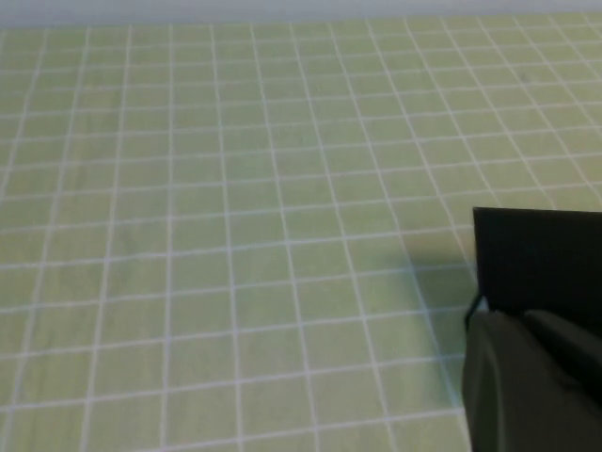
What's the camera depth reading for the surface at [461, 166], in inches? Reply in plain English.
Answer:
The picture puts the surface at [461, 166] at a depth of 21.7 in.
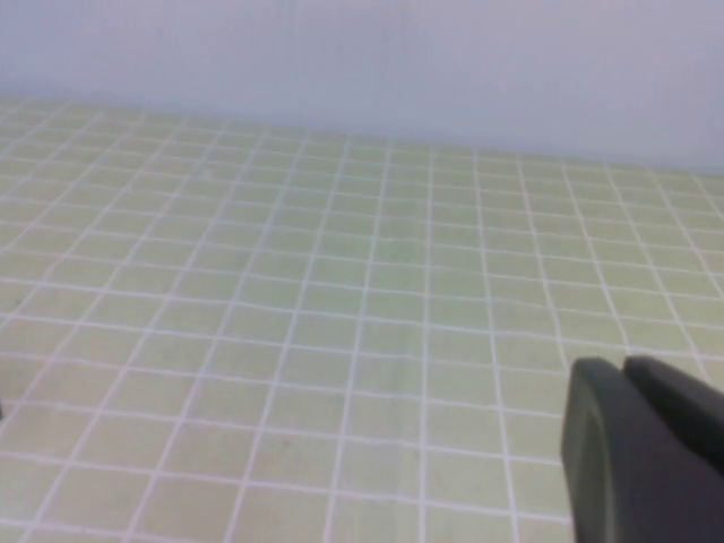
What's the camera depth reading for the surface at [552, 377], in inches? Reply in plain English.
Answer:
The picture puts the surface at [552, 377] at a depth of 17.4 in.
